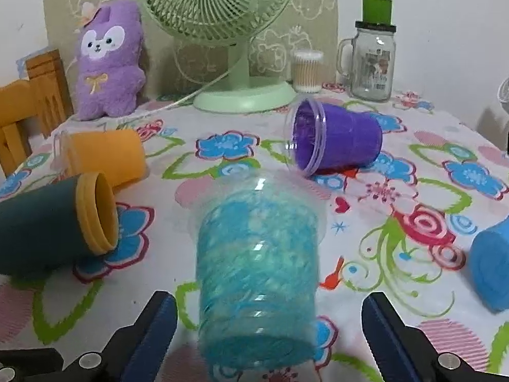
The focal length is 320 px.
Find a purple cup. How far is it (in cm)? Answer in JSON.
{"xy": [336, 138], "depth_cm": 26.6}
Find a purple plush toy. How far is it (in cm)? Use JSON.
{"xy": [110, 60], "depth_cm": 44.3}
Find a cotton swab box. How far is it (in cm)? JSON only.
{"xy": [306, 71], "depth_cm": 53.1}
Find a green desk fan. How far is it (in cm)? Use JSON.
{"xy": [220, 1], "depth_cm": 33.1}
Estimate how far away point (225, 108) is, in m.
0.462
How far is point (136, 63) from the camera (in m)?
0.483
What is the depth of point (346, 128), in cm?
27.1
